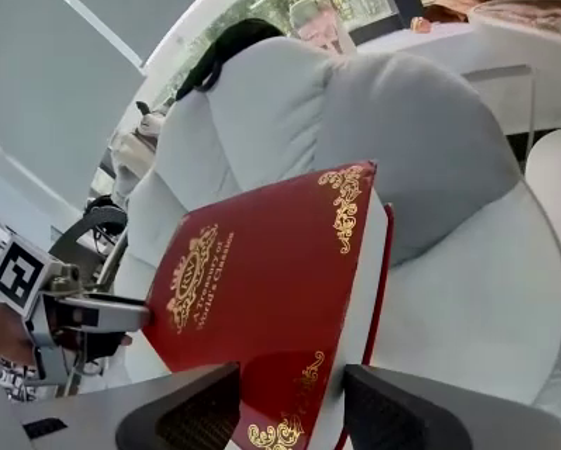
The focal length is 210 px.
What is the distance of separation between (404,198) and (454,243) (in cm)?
7.0

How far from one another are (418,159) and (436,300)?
14.2 cm

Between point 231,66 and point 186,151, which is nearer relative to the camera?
point 231,66

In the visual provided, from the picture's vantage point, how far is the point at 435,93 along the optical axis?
16.6 centimetres

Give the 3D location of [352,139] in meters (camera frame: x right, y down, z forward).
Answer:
(0.083, -0.103, 0.239)

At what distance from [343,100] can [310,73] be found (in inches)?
3.07

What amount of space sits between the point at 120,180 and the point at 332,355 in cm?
106.6

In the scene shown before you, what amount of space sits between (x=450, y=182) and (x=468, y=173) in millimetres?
19

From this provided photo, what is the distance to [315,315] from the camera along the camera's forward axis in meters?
0.098

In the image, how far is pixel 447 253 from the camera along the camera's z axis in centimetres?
17.7

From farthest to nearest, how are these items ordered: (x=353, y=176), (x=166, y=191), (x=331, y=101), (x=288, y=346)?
(x=166, y=191)
(x=331, y=101)
(x=353, y=176)
(x=288, y=346)

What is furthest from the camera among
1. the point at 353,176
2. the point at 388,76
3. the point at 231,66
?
the point at 231,66

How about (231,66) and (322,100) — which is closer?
(322,100)

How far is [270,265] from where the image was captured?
0.419 ft

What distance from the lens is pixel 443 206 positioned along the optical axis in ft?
0.591

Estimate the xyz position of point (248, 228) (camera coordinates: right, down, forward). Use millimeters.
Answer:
(-24, 2, 156)

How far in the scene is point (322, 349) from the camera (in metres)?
0.088

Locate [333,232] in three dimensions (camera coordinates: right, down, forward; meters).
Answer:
(0.029, 0.004, 0.113)

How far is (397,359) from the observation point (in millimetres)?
174

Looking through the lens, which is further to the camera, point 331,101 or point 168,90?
point 168,90

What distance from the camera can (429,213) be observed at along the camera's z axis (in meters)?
0.192

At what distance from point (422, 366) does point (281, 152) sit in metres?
0.342

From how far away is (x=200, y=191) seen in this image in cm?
47.3
